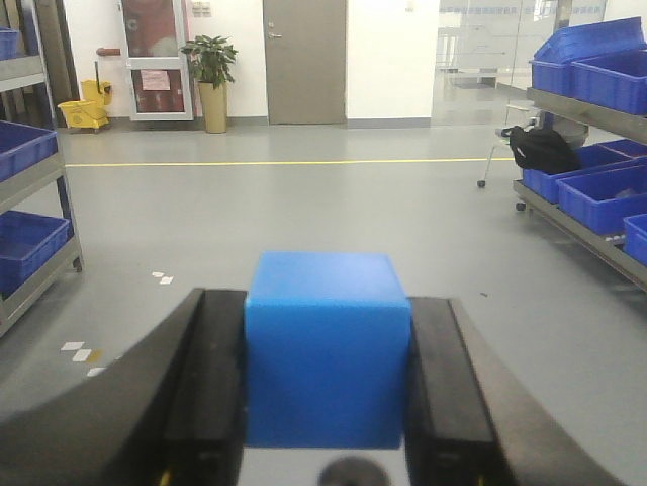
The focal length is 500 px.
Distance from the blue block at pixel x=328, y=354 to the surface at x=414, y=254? 2.41 m
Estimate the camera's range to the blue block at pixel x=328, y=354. 0.10 m
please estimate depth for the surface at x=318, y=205 3.10 m
